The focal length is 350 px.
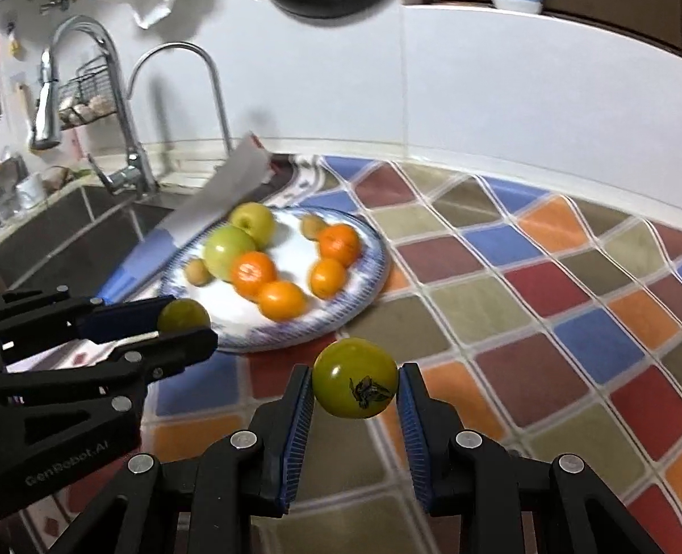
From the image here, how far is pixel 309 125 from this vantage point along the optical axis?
475 mm

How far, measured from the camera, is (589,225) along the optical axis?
32.2cm

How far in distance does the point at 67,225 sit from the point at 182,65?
411mm

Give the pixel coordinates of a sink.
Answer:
[66,241]

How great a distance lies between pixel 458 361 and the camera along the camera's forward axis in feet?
0.756

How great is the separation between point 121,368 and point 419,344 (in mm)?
196

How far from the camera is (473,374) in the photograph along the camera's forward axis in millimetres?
219

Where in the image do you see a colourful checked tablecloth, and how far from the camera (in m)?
(548, 297), 0.268 m

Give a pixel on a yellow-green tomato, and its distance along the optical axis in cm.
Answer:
[354,385], 10.5 cm

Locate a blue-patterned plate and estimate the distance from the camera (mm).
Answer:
[375,251], 321 mm

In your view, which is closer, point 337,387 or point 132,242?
point 337,387

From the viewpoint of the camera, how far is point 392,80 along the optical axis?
380mm

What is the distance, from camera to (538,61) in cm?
28.3

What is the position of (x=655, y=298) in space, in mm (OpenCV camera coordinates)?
(315, 22, 245)

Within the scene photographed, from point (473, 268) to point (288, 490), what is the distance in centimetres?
28.2

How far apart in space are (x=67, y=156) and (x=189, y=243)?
2.970ft

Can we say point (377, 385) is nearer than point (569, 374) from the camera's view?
Yes

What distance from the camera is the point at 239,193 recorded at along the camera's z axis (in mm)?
466

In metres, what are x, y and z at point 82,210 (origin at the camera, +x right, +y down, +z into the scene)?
(-0.593, -0.152, 0.632)

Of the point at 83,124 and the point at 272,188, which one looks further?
the point at 83,124

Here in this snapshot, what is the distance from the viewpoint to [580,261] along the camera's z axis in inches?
11.92
